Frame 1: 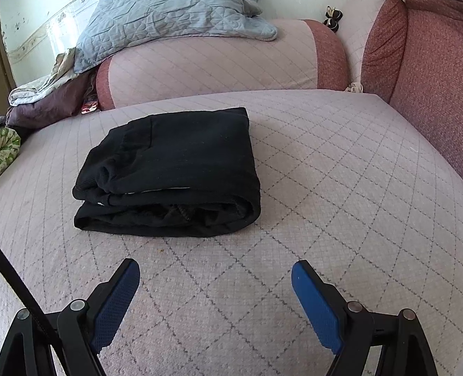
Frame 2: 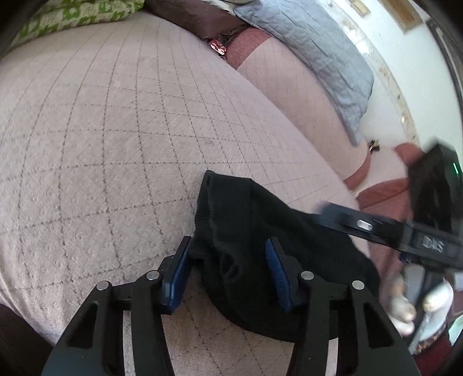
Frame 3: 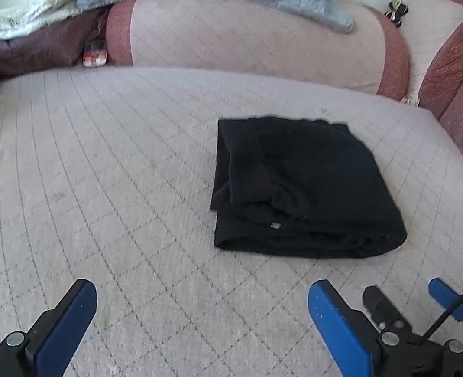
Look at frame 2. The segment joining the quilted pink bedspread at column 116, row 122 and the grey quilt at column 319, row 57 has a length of 0.621 metres.
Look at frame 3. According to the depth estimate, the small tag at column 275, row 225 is 0.223 metres from the camera.
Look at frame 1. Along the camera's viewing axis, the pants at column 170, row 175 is 0.156 metres out.
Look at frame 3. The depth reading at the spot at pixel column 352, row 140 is 0.305 metres.
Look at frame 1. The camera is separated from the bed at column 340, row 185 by 0.204 metres.
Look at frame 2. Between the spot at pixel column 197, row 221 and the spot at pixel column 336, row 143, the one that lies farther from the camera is the spot at pixel column 336, row 143.
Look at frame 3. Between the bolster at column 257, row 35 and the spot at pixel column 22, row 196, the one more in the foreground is the spot at pixel column 22, row 196.
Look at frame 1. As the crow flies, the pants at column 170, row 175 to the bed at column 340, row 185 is 0.168 metres.
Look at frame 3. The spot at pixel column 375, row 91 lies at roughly 0.579 metres from the camera.
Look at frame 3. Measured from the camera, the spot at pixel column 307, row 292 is 0.214 metres away.
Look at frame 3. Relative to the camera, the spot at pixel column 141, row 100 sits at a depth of 0.427 metres.
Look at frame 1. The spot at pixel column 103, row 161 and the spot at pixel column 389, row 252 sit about 0.275 metres from each other.
